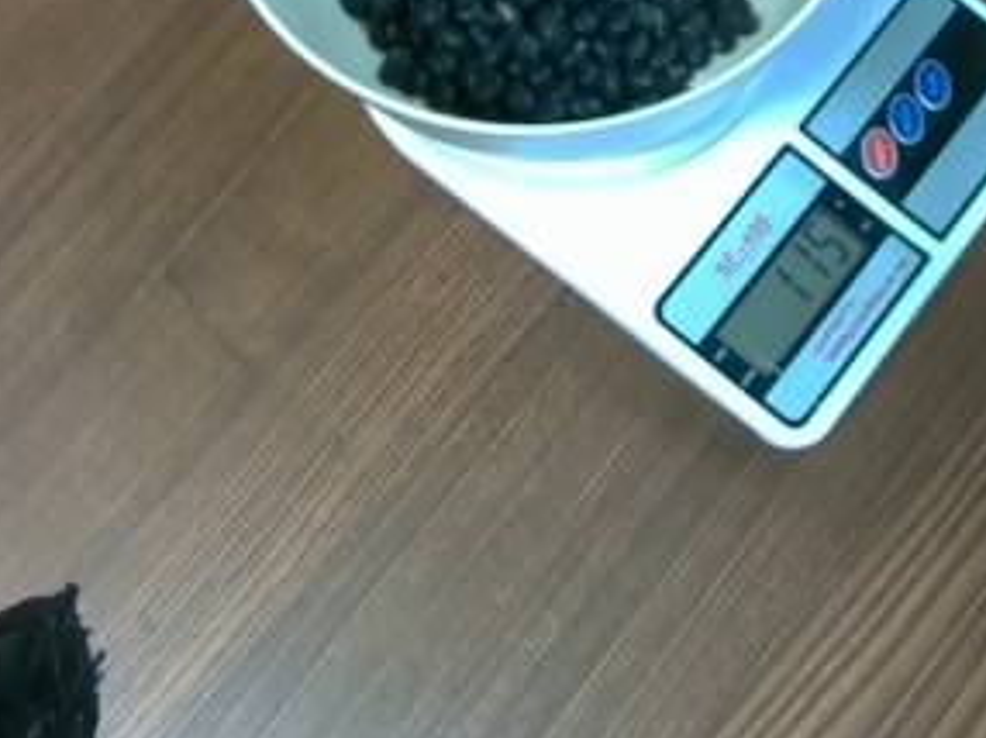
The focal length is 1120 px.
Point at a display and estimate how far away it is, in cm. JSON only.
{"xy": [808, 270], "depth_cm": 33.5}
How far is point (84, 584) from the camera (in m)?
0.331
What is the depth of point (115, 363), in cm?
34.9
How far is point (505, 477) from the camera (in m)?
0.338
